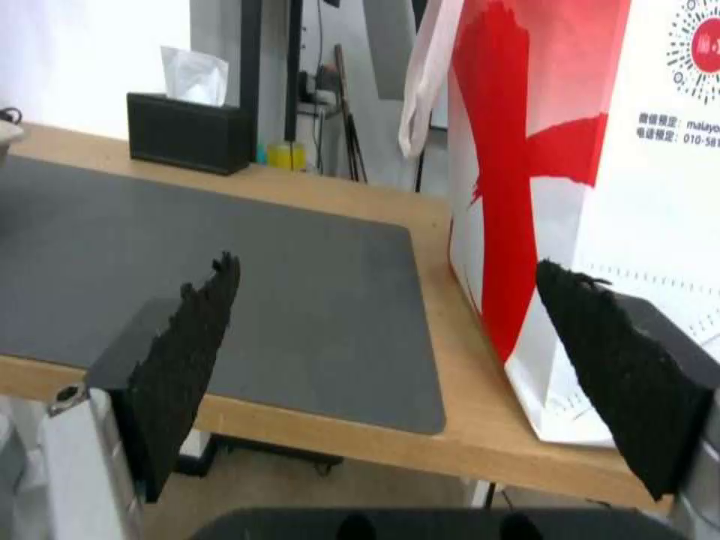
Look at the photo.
How big is the depth gap between the black tissue box near [187, 130] and the point at [645, 230]?
Answer: About 49.0 centimetres further away.
Of the two, the point at [358, 395] and the point at [283, 478], which one is farther back?
Answer: I think the point at [283, 478].
how far the black tissue box near [187, 130] from the point at [82, 502]
Answer: 74.0 centimetres
Please report the distance between the lens and the point at [517, 474].
Answer: About 25.4 centimetres from the camera.
Which one is more in the foreground, the point at [289, 50] or the point at [84, 426]?
Answer: The point at [84, 426], it seems.
Let me know the depth of the point at [82, 502].
Answer: About 6.0 centimetres from the camera.
